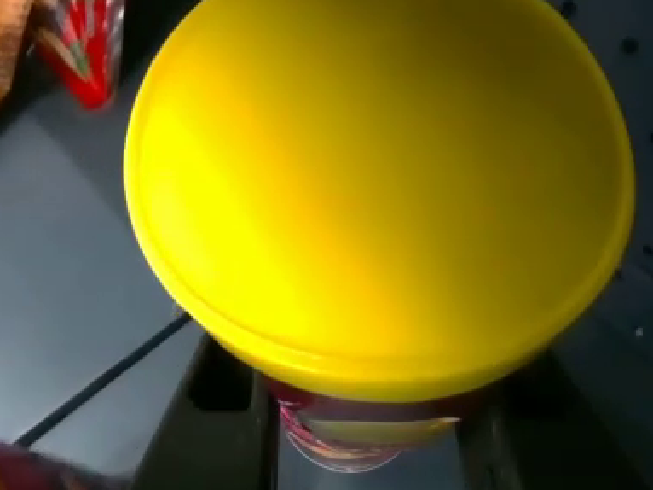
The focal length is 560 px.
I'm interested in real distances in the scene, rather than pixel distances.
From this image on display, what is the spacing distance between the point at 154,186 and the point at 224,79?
0.057ft

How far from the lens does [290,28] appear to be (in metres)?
0.08

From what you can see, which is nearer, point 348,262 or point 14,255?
point 348,262

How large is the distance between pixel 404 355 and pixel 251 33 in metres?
0.05

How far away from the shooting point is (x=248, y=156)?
7.0 centimetres

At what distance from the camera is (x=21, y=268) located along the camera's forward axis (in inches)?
12.26

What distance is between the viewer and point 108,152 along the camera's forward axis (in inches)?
13.90

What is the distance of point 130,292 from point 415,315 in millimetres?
269

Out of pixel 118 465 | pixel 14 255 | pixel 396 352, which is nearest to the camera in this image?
pixel 396 352

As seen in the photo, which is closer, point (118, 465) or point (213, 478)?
point (213, 478)

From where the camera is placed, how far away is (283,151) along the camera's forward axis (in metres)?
0.07

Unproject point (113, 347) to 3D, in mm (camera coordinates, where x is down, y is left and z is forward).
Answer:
(53, 110, 287)

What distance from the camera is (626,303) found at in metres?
0.27

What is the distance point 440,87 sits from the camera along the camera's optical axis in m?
0.07

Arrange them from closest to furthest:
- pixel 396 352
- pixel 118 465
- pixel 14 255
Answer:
pixel 396 352
pixel 118 465
pixel 14 255

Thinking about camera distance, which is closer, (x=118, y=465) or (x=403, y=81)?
(x=403, y=81)

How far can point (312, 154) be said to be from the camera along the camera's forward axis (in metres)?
0.07

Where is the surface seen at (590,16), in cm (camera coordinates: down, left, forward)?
(-8.2, -9.5, 20.7)

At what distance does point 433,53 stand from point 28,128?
1.174 ft

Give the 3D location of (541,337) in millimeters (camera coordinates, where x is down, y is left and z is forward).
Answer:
(10, -24, 62)

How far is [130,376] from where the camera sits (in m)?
0.28

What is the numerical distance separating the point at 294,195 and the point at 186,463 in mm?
39

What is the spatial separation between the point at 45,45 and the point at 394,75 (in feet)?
1.14
